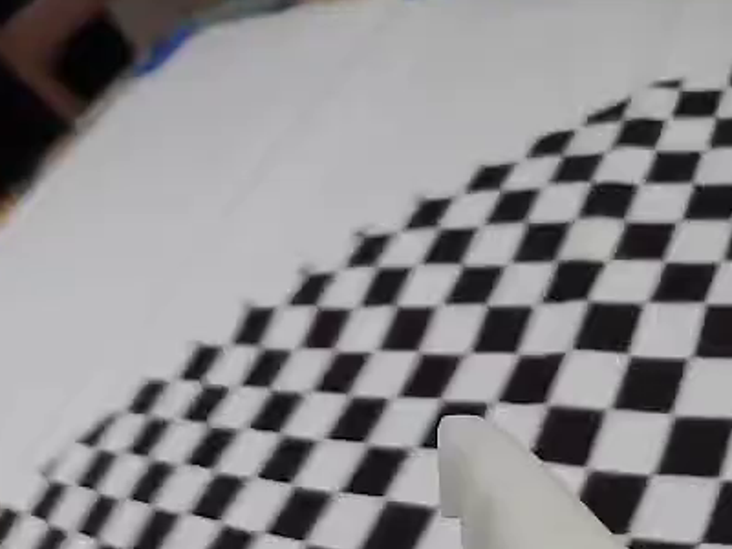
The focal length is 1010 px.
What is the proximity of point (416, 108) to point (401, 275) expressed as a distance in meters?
0.131

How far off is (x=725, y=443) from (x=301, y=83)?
40.1 cm

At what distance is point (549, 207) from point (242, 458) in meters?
0.143

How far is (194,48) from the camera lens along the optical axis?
2.530ft

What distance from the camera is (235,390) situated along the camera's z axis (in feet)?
1.251

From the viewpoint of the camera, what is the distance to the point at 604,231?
33.8cm

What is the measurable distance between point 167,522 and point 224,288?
0.132m

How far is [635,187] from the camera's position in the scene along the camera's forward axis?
1.138 ft

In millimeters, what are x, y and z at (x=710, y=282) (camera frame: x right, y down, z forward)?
(106, 3, 292)

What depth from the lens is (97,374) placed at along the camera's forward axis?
44.7 centimetres

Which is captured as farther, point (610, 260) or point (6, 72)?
point (6, 72)

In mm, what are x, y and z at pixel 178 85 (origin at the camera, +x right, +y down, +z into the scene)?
(-137, -139, 717)

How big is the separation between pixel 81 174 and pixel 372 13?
230 millimetres

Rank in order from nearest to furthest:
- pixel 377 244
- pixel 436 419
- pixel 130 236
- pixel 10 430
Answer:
pixel 436 419, pixel 377 244, pixel 10 430, pixel 130 236

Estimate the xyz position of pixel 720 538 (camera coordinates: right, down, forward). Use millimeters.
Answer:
(87, 65, 224)

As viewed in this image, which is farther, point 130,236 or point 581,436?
point 130,236

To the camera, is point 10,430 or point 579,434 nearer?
point 579,434

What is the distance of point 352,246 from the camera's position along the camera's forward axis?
1.359ft

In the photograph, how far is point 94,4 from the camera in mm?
921

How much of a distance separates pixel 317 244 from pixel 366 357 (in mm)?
90

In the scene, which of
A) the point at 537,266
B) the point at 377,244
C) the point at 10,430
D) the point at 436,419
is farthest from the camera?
the point at 10,430

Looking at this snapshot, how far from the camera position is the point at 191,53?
76.2 cm

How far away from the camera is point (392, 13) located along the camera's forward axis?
0.607 meters
